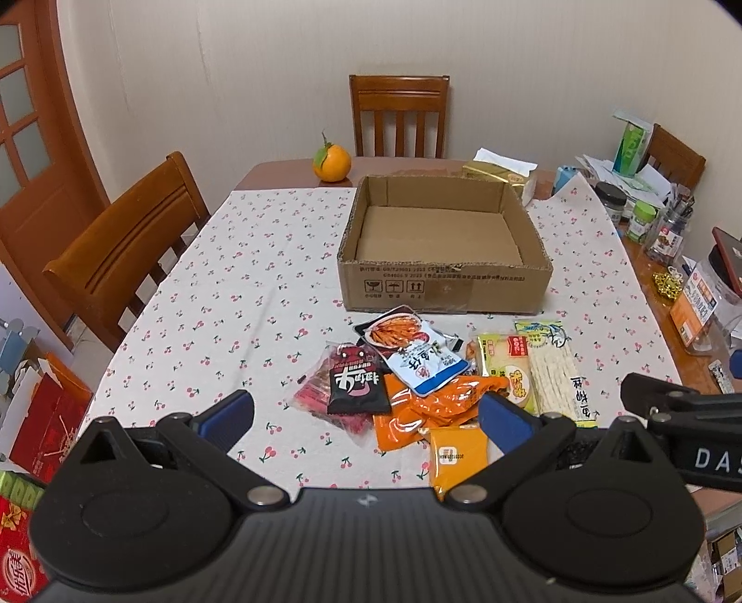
Question: To reach where the black pack at <357, 388> sits, must the tissue box at <503, 176> move closer to the camera or farther from the camera?
(A) farther
(B) closer
Answer: B

Question: Relative to the tissue box at <503, 176>, which way is the cherry-print cloth at <232, 288> in the photo: right or left?
(A) left
(B) right
Answer: A

Question: What horizontal direction, left or right, takes the black pack at <357, 388> to the yellow bread pack at <508, 371> in this picture?
(A) left
(B) right
Answer: B

Question: Is the yellow bread pack at <508, 371> a place that the cherry-print cloth at <232, 288> reaches by moving closer to the camera or farther from the camera?
(A) farther
(B) closer
Answer: B

Question: Which side of the image should the long fish-strip pack at <557, 371> move toward to become horizontally centred?
(A) right
(B) left
Answer: B

Question: To get to the blue-and-white pack at <413, 353>, must the long fish-strip pack at <557, 371> move right or left in the picture?
(A) right
(B) left
Answer: B

